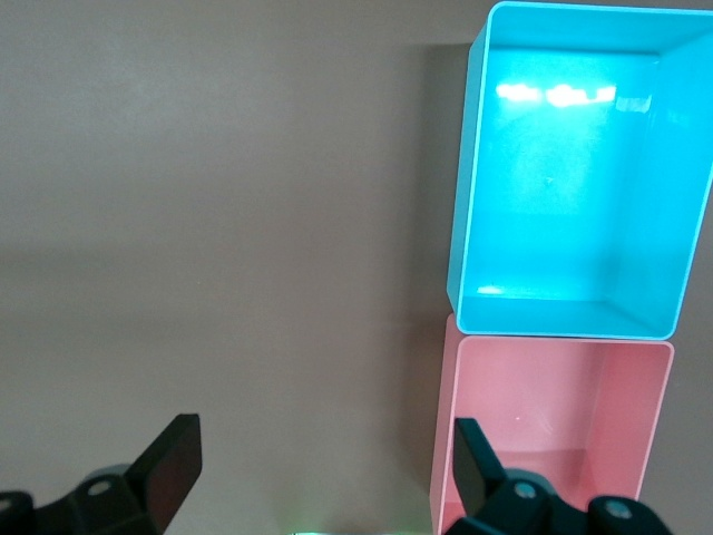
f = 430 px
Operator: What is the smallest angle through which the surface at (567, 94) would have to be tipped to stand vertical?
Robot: about 89°
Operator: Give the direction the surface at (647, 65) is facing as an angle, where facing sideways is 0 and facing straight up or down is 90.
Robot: about 90°
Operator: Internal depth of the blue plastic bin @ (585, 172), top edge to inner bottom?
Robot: about 9.6 cm
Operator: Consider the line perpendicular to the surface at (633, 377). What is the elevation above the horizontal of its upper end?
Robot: about 5°
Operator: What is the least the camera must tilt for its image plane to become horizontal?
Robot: about 14°
